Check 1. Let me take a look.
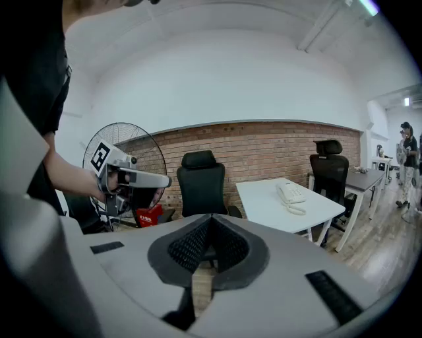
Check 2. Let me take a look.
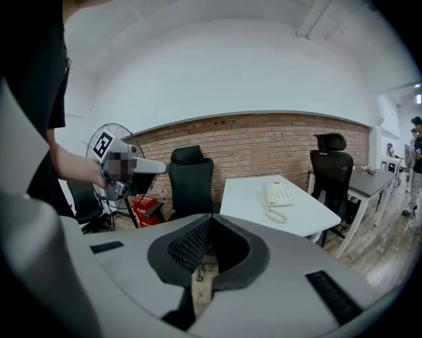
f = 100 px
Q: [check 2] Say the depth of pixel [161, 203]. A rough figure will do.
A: 89 centimeters
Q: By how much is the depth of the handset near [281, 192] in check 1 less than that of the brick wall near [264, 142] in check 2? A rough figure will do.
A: 40 centimeters
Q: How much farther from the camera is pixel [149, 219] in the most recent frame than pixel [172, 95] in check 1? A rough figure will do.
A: 21 centimeters
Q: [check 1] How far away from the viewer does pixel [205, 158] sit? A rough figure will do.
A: 100 centimeters
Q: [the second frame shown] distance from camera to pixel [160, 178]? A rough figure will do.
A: 127 centimeters
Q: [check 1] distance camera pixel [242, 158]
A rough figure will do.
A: 113 centimeters
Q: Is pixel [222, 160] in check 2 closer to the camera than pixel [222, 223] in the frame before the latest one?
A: No
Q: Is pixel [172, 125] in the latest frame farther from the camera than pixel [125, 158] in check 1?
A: Yes
